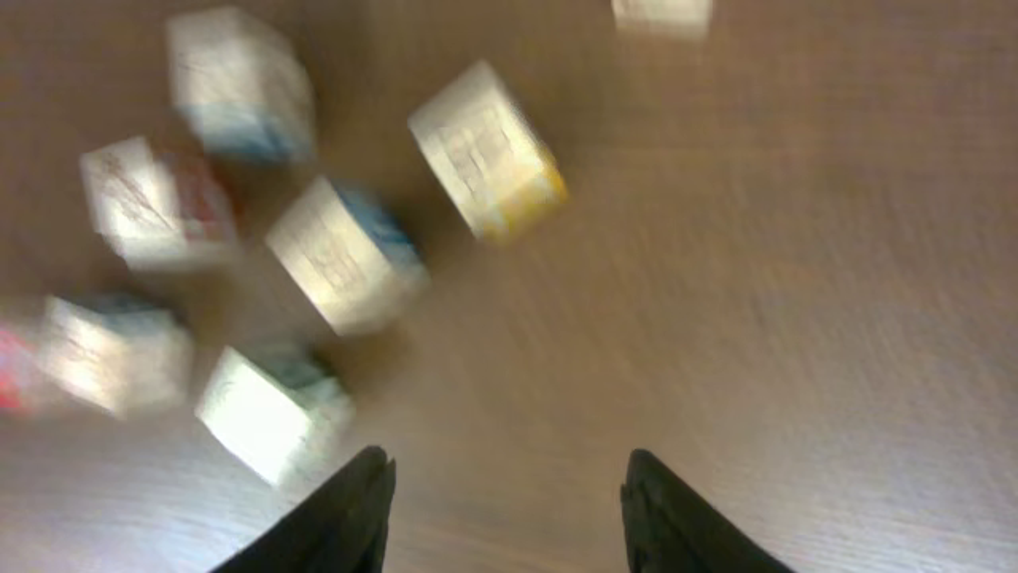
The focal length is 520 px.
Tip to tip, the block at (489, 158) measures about 5.7 cm.
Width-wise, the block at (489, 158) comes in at 3.0 cm.
